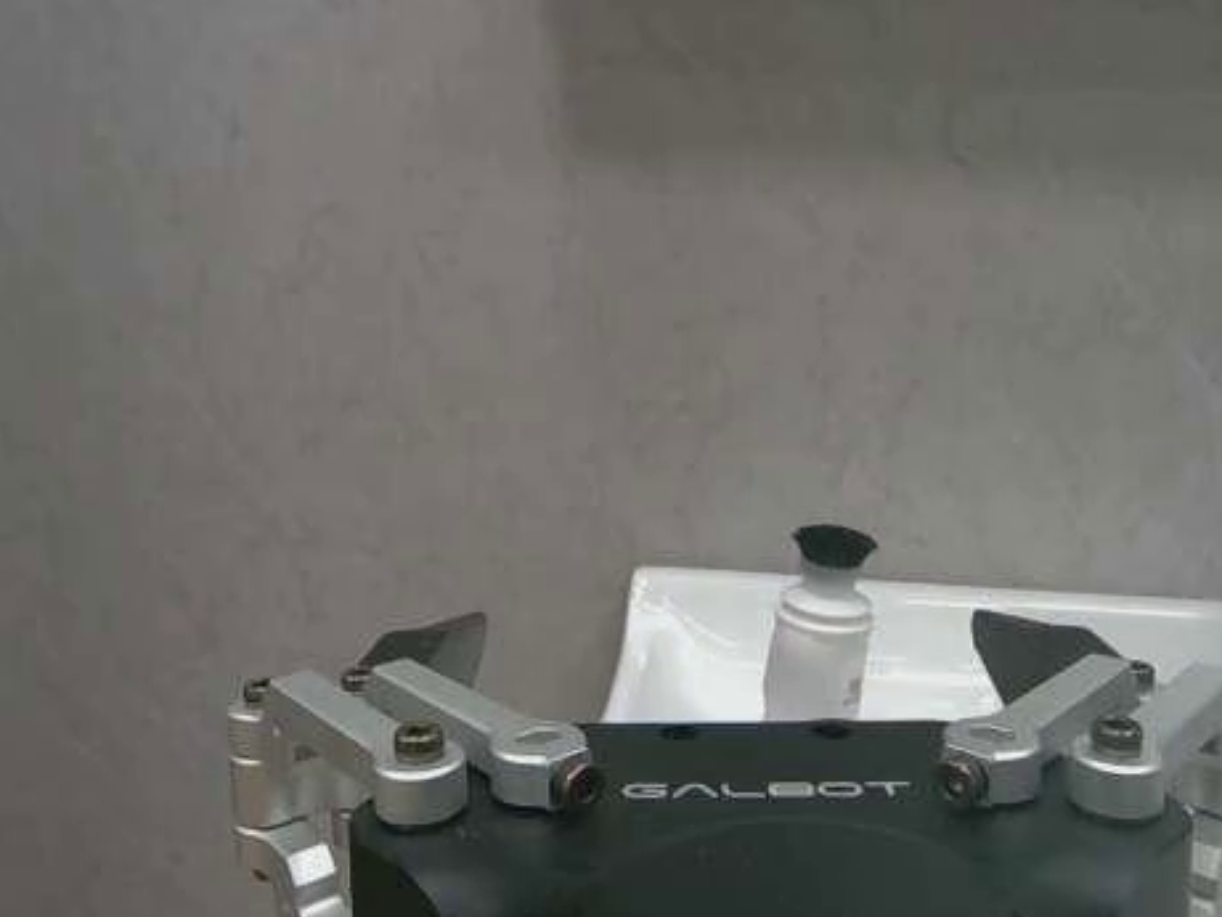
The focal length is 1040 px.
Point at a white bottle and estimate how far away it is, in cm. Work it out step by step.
Position in the image: (823, 618)
Edge pixels: (779, 618), (870, 633)
Apparent size = sqrt((870 - 779)**2 + (633 - 618)**2) = 92 px
Physical size ~ 3.6 cm
Distance = focal length * physical size / apparent size = 1040 * 3.6 / 92 = 40.7 cm
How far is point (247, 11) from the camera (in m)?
0.589
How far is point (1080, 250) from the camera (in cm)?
57.8
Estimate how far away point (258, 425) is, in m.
0.622
